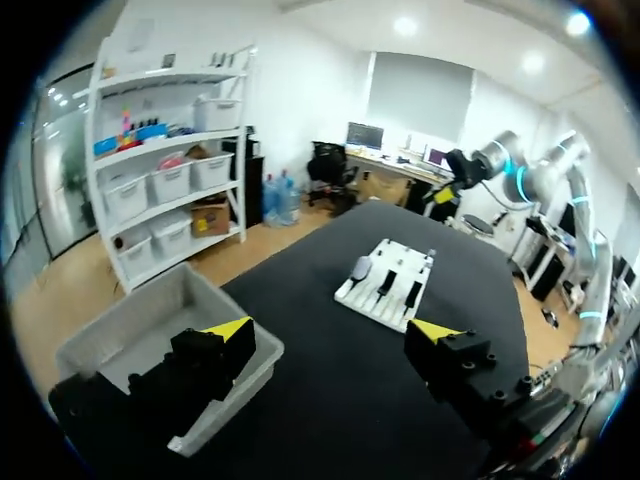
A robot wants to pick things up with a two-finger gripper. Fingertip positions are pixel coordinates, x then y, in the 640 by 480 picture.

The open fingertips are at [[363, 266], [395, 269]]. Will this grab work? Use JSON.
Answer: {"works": false, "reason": "finger_hits_object"}

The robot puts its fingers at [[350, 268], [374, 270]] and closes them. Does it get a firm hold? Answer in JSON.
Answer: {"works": true}

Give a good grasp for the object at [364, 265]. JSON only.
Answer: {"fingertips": [[351, 268], [370, 277]]}

